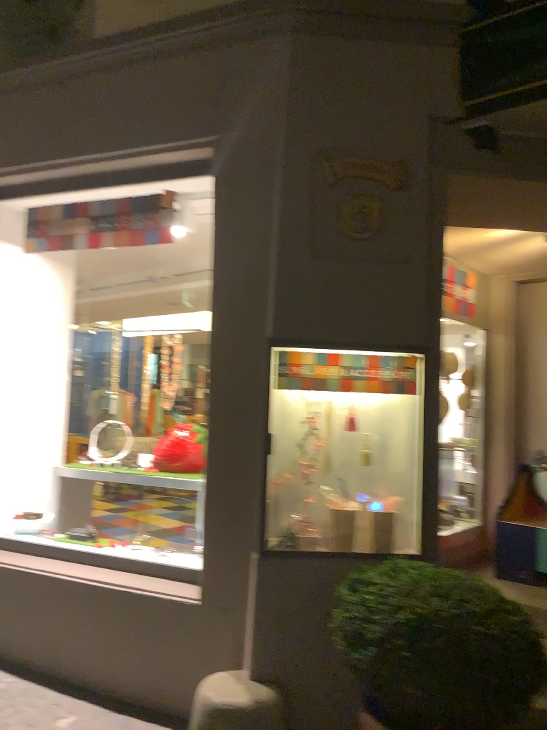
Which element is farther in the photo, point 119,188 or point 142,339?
point 142,339

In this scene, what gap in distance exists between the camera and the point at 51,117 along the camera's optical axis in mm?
3600

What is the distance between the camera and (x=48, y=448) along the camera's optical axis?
167 inches

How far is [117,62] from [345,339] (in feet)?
6.81

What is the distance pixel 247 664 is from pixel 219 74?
2839 mm

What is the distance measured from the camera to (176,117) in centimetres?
322

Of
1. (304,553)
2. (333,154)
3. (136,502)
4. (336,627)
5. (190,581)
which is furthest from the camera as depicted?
(136,502)

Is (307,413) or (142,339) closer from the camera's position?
(307,413)

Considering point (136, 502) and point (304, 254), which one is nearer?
point (304, 254)

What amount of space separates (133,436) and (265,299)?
182 cm

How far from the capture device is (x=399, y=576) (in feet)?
7.89

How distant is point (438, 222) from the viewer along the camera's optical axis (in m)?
2.98

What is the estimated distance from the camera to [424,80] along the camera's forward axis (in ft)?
9.74

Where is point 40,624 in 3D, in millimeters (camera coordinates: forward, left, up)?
(3377, 1294, -1487)

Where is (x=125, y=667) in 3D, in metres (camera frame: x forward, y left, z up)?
(3.14, 0.76, -1.60)

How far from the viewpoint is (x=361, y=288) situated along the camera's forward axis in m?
2.83

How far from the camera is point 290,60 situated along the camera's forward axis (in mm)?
2961

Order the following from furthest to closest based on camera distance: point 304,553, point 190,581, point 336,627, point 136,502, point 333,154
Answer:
point 136,502
point 190,581
point 333,154
point 304,553
point 336,627

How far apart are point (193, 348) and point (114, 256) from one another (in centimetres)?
78

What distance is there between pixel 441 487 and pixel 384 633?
1.13 m

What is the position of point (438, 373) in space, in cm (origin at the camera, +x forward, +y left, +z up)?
(299, -82, -8)

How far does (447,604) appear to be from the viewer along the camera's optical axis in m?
2.16

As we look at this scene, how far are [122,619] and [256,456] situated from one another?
1.18 meters
